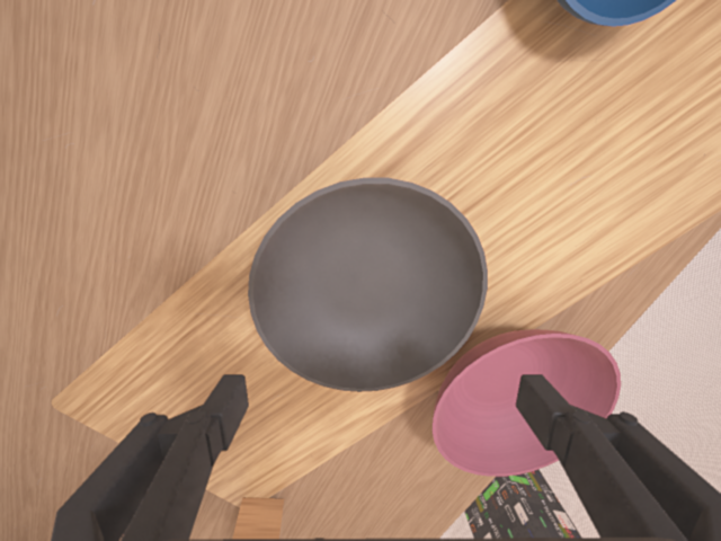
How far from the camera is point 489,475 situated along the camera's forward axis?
0.839ft

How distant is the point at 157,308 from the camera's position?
0.215 meters

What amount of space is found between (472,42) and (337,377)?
222mm

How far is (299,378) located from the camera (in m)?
0.252

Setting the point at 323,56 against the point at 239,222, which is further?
the point at 239,222

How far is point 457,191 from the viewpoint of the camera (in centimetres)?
20.1

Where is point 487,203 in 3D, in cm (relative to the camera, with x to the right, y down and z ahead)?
(8.7, -4.6, 20.7)

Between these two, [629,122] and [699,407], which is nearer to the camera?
[629,122]

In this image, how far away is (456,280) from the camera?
8.10 inches

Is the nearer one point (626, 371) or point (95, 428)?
point (95, 428)

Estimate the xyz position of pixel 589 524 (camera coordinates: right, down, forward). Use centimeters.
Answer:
(133.2, 147.6, 175.9)

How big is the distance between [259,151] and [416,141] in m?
0.095

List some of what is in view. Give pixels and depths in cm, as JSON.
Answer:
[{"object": "cube", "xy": [259, 519], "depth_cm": 29.1}, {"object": "bowl", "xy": [367, 284], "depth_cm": 21.8}]

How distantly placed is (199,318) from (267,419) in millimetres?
113

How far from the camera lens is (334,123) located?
17.9 centimetres

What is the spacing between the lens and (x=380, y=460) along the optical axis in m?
0.304

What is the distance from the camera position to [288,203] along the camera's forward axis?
194mm

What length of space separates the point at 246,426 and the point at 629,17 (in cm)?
37.0
